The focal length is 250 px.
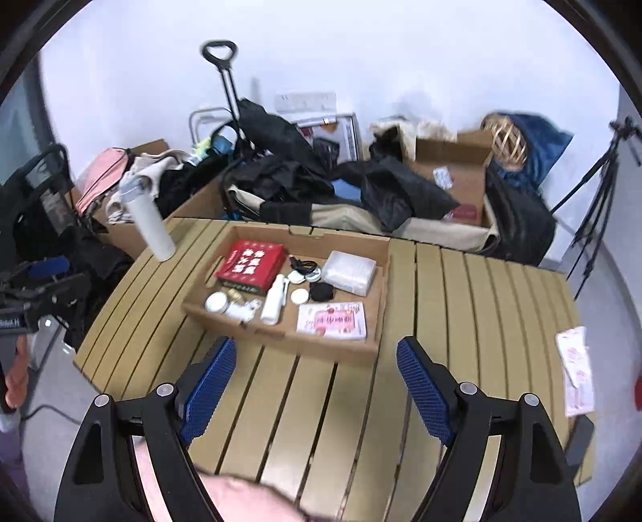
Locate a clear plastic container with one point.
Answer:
(349,271)

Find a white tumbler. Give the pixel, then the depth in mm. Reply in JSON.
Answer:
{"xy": [149, 229], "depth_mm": 466}

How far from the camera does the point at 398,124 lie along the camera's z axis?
1.963 ft

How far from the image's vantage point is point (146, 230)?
0.46 metres

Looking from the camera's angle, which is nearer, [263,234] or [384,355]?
[384,355]

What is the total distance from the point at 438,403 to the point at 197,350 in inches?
15.95

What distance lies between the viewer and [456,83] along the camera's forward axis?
577 mm

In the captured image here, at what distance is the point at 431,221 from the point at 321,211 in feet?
0.88

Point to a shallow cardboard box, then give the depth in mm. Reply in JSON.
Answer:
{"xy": [289, 337], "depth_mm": 313}

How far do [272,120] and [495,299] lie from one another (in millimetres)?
828

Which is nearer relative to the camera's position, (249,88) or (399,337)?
(399,337)

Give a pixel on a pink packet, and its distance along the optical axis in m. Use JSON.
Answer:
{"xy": [332, 321], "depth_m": 0.374}

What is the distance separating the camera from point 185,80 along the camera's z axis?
30.84 inches

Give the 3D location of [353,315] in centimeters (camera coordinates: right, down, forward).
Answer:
(5.8, 6.8, 37.9)

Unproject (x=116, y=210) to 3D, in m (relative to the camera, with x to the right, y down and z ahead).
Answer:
(-0.751, -0.231, 0.682)

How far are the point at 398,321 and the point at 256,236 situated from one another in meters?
0.32

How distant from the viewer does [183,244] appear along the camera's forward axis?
0.57 m

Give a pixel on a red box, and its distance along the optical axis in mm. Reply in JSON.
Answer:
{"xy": [251, 263], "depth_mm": 453}

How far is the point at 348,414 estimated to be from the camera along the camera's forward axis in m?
0.30

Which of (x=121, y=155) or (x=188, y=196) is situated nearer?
(x=188, y=196)

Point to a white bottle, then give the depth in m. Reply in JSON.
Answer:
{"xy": [275, 299], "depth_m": 0.404}

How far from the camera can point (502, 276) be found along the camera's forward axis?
0.43m

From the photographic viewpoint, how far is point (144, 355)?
36.6cm
